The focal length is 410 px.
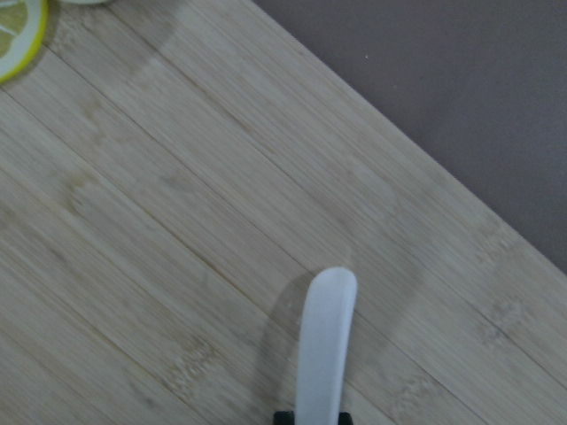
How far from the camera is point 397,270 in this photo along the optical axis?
159mm

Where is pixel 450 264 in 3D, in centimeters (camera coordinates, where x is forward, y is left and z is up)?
(16.0, -6.5, -1.9)

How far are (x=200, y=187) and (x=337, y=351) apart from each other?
0.08 metres

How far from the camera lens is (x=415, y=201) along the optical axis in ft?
0.52

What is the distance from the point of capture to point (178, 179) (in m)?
0.16

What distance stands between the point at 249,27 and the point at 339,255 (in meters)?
0.09

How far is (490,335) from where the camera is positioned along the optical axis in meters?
0.16

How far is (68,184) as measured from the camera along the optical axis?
15.4cm

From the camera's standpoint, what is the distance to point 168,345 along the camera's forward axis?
155 millimetres

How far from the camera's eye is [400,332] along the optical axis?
0.523 ft

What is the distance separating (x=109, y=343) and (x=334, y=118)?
120 mm

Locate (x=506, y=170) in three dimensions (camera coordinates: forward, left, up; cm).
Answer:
(17.1, -9.3, 1.9)

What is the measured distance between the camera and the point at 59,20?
0.15 m

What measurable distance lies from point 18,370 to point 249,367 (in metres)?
0.09

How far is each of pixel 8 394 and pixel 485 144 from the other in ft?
0.69

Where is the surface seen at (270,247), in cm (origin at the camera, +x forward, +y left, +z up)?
(15.7, 0.5, -1.2)

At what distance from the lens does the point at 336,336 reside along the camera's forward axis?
0.15 metres

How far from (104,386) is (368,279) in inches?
4.23
